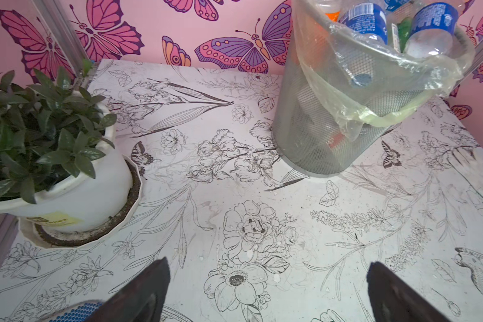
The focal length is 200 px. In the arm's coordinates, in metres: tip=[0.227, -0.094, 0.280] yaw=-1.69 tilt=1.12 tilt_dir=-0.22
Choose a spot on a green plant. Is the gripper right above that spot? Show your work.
Green plant: pixel (65, 155)
Spot straight below the gripper: (234, 306)
Error right in the image ≈ -0.193 m
Error up in the image ≈ 0.111 m
Image right, in the arm's axes = (cos(yaw), sin(yaw)) = (cos(-1.69), sin(-1.69)) = (-0.119, -0.993)
Image up, in the arm's axes = (-sin(yaw), cos(yaw)) = (0.993, -0.119)
Move = error right × image right + error up × image up = -0.193 × (-0.119, -0.993) + 0.111 × (0.993, -0.119) = (0.133, 0.178) m
New position = tip + move = (0.227, -0.094) + (0.133, 0.178) = (0.360, 0.084) m
Length of the move = √(0.133² + 0.178²) = 0.222 m
Lined up (within 0.02 m)? 0.222 ≥ 0.02, so no
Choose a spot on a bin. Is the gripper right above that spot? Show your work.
Bin: pixel (318, 143)
Spot straight below the gripper: (234, 306)
Error right in the image ≈ 0.126 m
Error up in the image ≈ 0.230 m
Image right, in the arm's axes = (cos(yaw), sin(yaw)) = (cos(-1.69), sin(-1.69)) = (-0.119, -0.993)
Image up, in the arm's axes = (-sin(yaw), cos(yaw)) = (0.993, -0.119)
Move = error right × image right + error up × image up = 0.126 × (-0.119, -0.993) + 0.230 × (0.993, -0.119) = (0.213, -0.152) m
New position = tip + move = (0.227, -0.094) + (0.213, -0.152) = (0.440, -0.246) m
Length of the move = √(0.213² + (-0.152)²) = 0.262 m
Lined up (within 0.02 m)? 0.262 ≥ 0.02, so no
